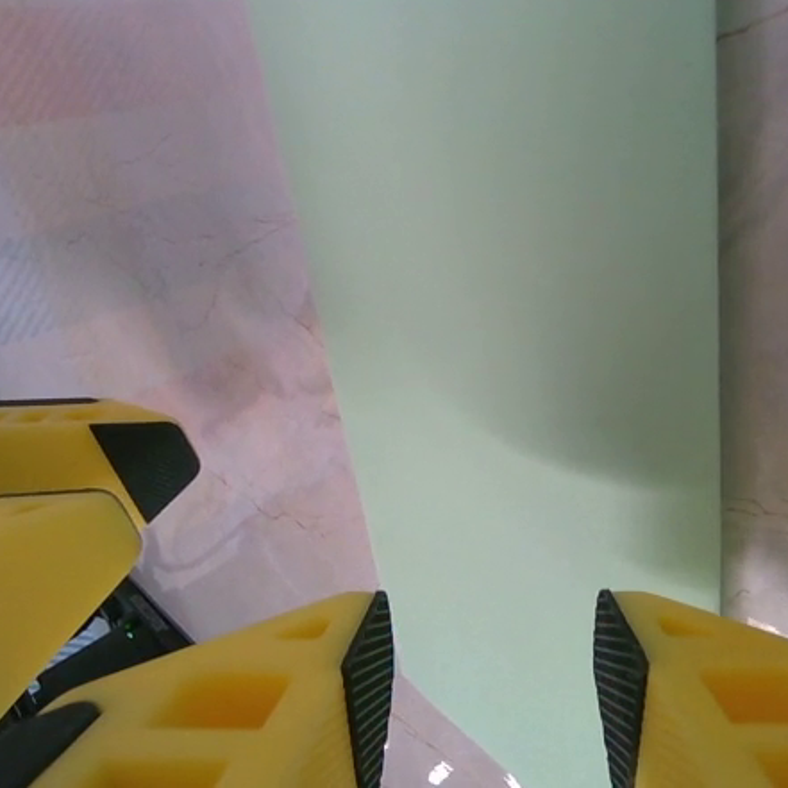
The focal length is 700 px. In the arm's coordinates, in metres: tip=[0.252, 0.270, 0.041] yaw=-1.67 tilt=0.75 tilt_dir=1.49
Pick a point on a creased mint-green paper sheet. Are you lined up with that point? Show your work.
Creased mint-green paper sheet: at (495, 95)
Going straight down, the gripper lands at: (623, 513)
Error right in the image: about -0.025 m
Error up in the image: about 0.062 m
Image right, in the arm's axes = (cos(yaw), sin(yaw)) = (cos(-1.67), sin(-1.67)) = (-0.099, -0.995)
Image up, in the arm's axes = (-sin(yaw), cos(yaw)) = (0.995, -0.099)
Move = error right * image right + error up * image up = -0.025 * (-0.099, -0.995) + 0.062 * (0.995, -0.099) = (0.064, 0.019) m
Goal = tip + move = (0.252, 0.270) + (0.064, 0.019) = (0.316, 0.289) m
Distance to move = sqrt(0.064^2 + 0.019^2) = 0.067 m
Lined up (within 0.02 m)? 0.067 >= 0.02, so no
